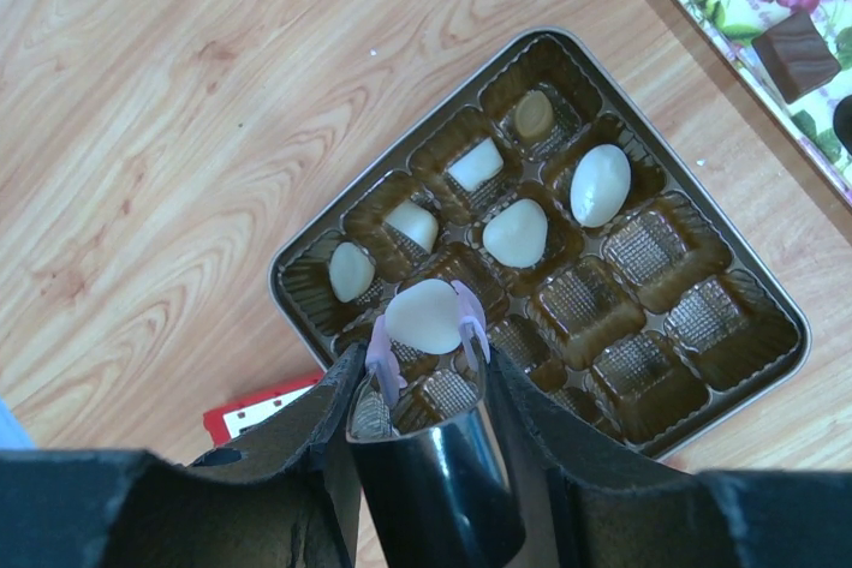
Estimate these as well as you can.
**Tapping the brown compartment box @ (648, 324) on its right edge sends it which way, toward the centre or away from the centre of the image?**
toward the centre

**If you faced the camera, which of your ears, left or right, would be farther from the brown compartment box @ (648, 324)?**
right

**Once the photo is flipped top to bottom, which side of the frame holds the chocolate @ (800, 63), right or left?**
right

